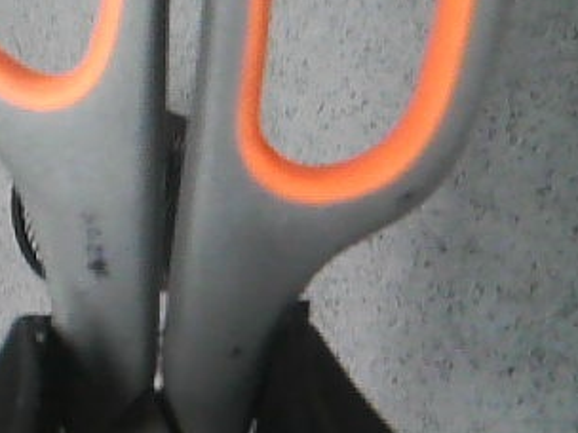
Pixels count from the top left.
What's the spatial distance between the spot at pixel (558, 310) and the spot at pixel (255, 152)? Give it in inches.
It's about 11 inches.
Camera-to-spot at pixel (558, 310) range? Give it in inches.
14 inches from the camera.
Tell me the distance between the camera and the spot at pixel (198, 95). Give it in inches.
That's 4 inches.
What's the as-the-crow-flies distance from the spot at pixel (386, 101) to the spot at pixel (198, 95)? Give it in inches.
13 inches or so.
camera to the spot at pixel (40, 308) longer than camera to the spot at pixel (386, 101)?
Yes.
